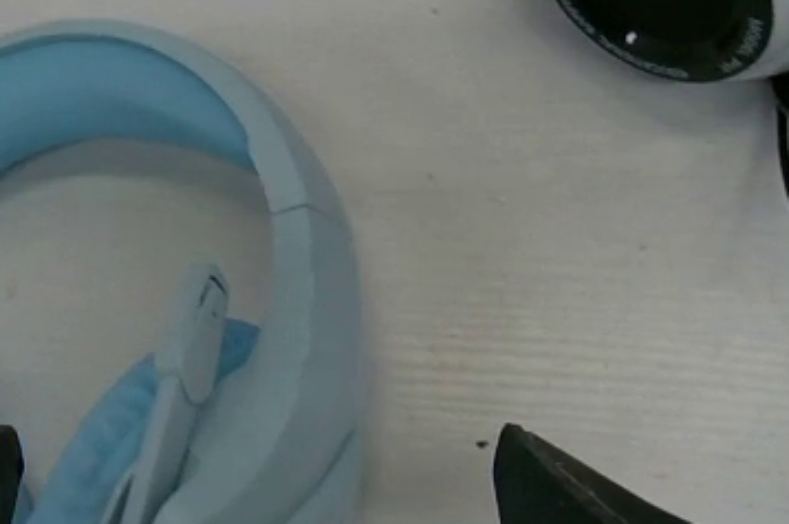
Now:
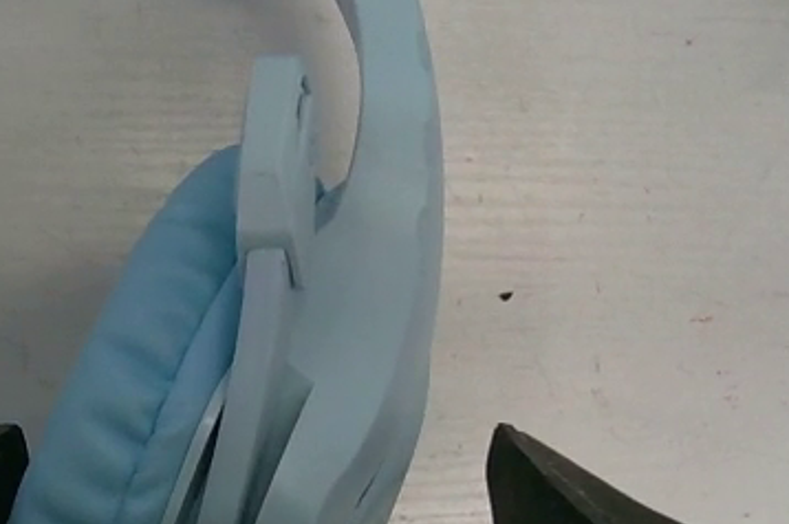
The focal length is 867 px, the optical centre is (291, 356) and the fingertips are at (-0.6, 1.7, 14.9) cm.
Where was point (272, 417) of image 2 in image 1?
[172, 480]
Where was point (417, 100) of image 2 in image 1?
[308, 291]
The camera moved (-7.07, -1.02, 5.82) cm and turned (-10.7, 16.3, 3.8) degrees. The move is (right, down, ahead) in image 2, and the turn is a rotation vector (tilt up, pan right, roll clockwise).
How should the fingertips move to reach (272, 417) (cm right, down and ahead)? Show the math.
Match in image 1: (172, 480)
Lens distortion: small
With the camera's turn undone = (172, 480) rotated by (10.7, -16.3, -3.8) degrees = (-91, 337)
Parallax in x = -91 - 272 = -363 px
Pixels from centre = -91 - 291 = -382 px
Depth = (focal length * move right - pixels from centre * move ahead) / parallax = (867 * (-7.07) - (-382) * 5.82) / (-363) = (-6129.69 - (-2223.24)) / (-363) = -3906.45 / (-363) = 10.8 cm
Right of the camera = (x - centre x) * depth / focal length = (272 - 291) * 10.8 / 867 = -0.2 cm
Down from the camera = (y - centre y) * depth / focal length = (417 - 356) * 10.8 / 867 = 0.8 cm
From the fingertips = (right, down, depth) - fingertips = (-0.2, 0.8, 10.8) - (-0.6, 1.7, 14.9) = (0.4, -0.9, -4.1) cm
Between the fingers? no
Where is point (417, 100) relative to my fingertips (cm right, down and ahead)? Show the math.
Match in image 1: (308, 291)
Lens distortion: small
With the camera's turn undone = (308, 291) rotated by (10.7, -16.3, -3.8) degrees = (41, 125)
Parallax in x = 41 - 417 = -376 px
Pixels from centre = 41 - 291 = -250 px
Depth = (focal length * move right - pixels from centre * move ahead) / parallax = (867 * (-7.07) - (-250) * 5.82) / (-376) = (-6129.69 - (-1455)) / (-376) = -4674.69 / (-376) = 12.4 cm
Right of the camera = (x - centre x) * depth / focal length = (417 - 291) * 12.4 / 867 = 1.8 cm
Down from the camera = (y - centre y) * depth / focal length = (100 - 356) * 12.4 / 867 = -3.7 cm
From the fingertips = (right, down, depth) - fingertips = (1.8, -3.7, 12.4) - (-0.6, 1.7, 14.9) = (2.4, -5.4, -2.5) cm
Between the fingers? no
